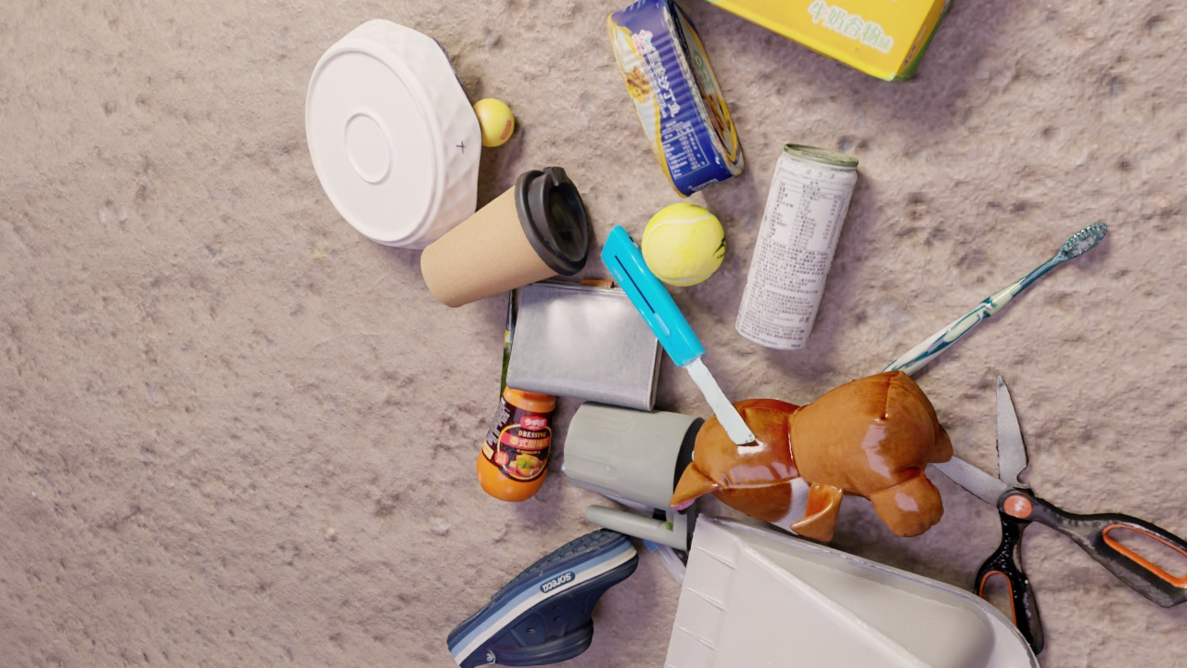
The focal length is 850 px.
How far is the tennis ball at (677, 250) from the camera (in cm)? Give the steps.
Edge pixels: (640, 245), (726, 245)
Physical span across the line of sight ≈ 6.8 cm
Apparent span = 726 - 640 = 86 px
Depth = focal length × physical span / apparent span = 850 × 6.8 / 86 = 67.2 cm
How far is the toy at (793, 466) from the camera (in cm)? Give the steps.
Edge pixels: (684, 470), (952, 454)
Physical span across the line of sight ≈ 20.1 cm
Apparent span = √((952 - 684)² + (470 - 454)²) = 268 px
Depth = focal length × physical span / apparent span = 850 × 20.1 / 268 = 63.8 cm
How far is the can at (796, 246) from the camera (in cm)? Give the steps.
Edge pixels: (822, 149), (770, 348)
Physical span across the line of sight ≈ 15.4 cm
Apparent span = √((822 - 770)² + (348 - 149)²) = 206 px
Depth = focal length × physical span / apparent span = 850 × 15.4 / 206 = 63.5 cm
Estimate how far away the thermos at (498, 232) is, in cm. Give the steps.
Edge pixels: (420, 259), (588, 214)
Physical span across the line of sight ≈ 14.7 cm
Apparent span = √((588 - 420)² + (259 - 214)²) = 174 px
Depth = focal length × physical span / apparent span = 850 × 14.7 / 174 = 71.8 cm
